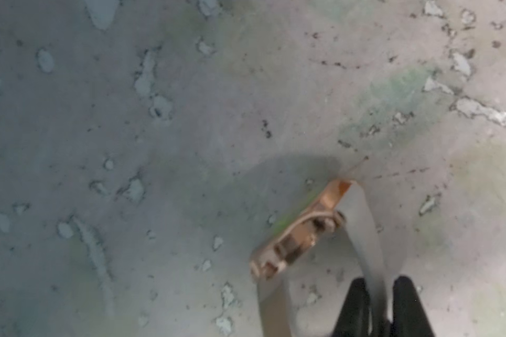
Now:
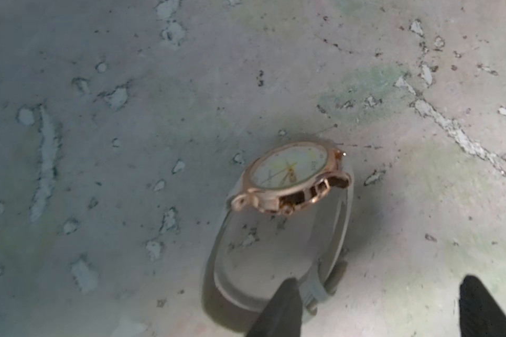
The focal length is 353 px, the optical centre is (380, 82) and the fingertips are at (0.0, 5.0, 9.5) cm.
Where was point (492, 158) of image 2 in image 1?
out of view
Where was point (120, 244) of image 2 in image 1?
[192, 326]
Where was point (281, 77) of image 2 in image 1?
[288, 121]
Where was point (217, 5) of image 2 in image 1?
[193, 62]
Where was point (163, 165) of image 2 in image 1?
[203, 245]
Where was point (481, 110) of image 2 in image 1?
out of view
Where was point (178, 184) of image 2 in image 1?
[223, 260]
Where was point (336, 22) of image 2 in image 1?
[330, 36]
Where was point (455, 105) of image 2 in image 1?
out of view
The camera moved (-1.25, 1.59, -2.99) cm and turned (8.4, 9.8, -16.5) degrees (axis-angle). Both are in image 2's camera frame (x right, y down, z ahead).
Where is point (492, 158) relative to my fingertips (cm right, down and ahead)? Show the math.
In image 1: out of view, so can't triangulate
Depth by eye: about 12.8 cm
Right of the camera: about 4.1 cm
Down from the camera: about 2.6 cm
From the fingertips = (right, down, depth) - fingertips = (4.1, 2.6, 12.8) - (0.0, 5.0, 9.5) = (4.1, -2.4, 3.3) cm
If I closed now, would that point be between the fingertips? no
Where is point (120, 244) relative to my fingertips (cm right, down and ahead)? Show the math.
In image 1: (192, 326)
Lens distortion: small
Without the rotation = (192, 326) rotated by (-8.4, -9.8, 16.5) degrees = (-16, 361)
Disparity in x = -16 - 120 = -136 px
Pixels from centre = -16 - 380 = -396 px
Depth = (focal length * move right - pixels from centre * move ahead) / disparity = (353 * (-1.25) - (-396) * (-2.99)) / (-136) = (-441.25 - 1184.04) / (-136) = -1625.29 / (-136) = 12.0 cm
Right of the camera: about -8.9 cm
Down from the camera: about 5.1 cm
From the fingertips = (right, down, depth) - fingertips = (-8.9, 5.1, 12.0) - (0.0, 5.0, 9.5) = (-8.9, 0.1, 2.5) cm
If I closed now, would that point be between the fingertips? no
